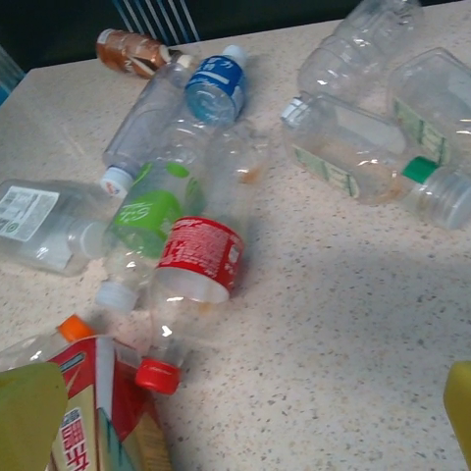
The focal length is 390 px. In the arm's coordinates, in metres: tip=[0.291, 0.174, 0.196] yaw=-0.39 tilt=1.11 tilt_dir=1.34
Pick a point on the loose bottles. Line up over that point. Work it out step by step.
Loose bottles: pixel (198, 257)
Where the gripper would land: (343, 463)
Gap right in the image ≈ -0.080 m
Gap up in the image ≈ 0.129 m
Image right, in the arm's axes = (cos(yaw), sin(yaw)) = (cos(-0.39), sin(-0.39)) = (0.925, -0.380)
Image up, in the arm's axes = (-sin(yaw), cos(yaw)) = (0.380, 0.925)
Move = gap right · image right + gap up · image up = -0.080 · (0.925, -0.380) + 0.129 · (0.380, 0.925) = (-0.025, 0.150) m
Goal = tip + move = (0.291, 0.174) + (-0.025, 0.150) = (0.266, 0.324) m
Length of the move = √((-0.025)² + 0.150²) = 0.152 m
Lined up before moving (within 0.02 m)? 0.152 ≥ 0.02, so no
